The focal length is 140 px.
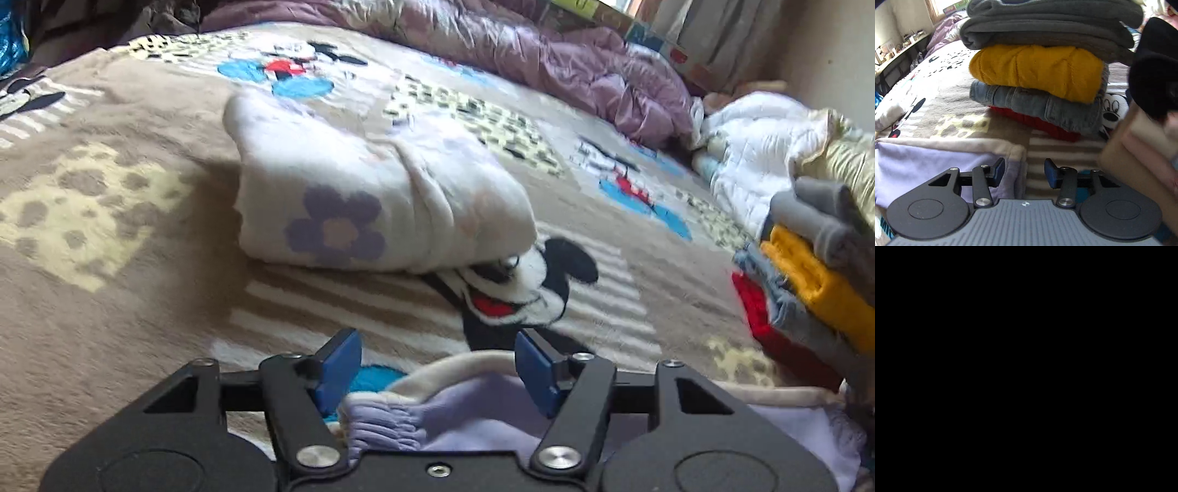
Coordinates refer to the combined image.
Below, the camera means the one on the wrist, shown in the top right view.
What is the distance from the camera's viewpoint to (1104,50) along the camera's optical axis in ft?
0.394

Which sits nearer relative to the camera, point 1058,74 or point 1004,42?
point 1058,74

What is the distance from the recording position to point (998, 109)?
242mm

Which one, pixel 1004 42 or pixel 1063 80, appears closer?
pixel 1063 80

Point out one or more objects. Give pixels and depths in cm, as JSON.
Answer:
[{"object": "lilac garment", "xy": [931, 163], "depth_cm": 20.9}]

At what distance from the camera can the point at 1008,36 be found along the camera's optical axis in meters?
0.150

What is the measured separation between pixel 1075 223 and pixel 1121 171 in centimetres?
11.7

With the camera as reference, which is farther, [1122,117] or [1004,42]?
[1122,117]

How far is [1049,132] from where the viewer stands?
202 millimetres

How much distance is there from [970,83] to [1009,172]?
0.288 meters

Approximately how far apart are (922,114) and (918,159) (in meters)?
0.155

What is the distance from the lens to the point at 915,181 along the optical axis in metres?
0.191

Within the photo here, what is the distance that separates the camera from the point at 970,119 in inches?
10.46

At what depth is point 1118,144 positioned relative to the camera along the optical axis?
12.1cm

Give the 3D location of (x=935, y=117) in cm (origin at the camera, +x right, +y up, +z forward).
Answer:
(-21.4, 2.4, 29.1)

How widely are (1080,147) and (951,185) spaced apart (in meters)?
0.174

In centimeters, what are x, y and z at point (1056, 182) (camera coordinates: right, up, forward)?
(2.0, -3.6, 8.5)

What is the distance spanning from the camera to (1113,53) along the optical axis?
118 mm
